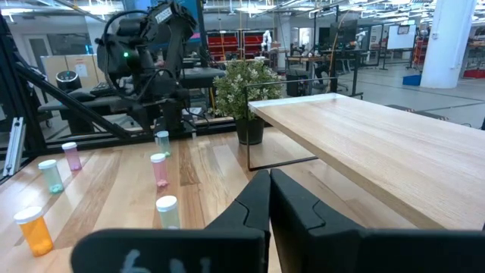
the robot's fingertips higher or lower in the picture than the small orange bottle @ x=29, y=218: Higher.
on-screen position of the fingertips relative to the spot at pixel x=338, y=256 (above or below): Above.
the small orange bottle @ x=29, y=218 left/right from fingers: Left: 29.3 centimeters.
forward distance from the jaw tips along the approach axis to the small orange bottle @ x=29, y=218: 16.4 centimeters.
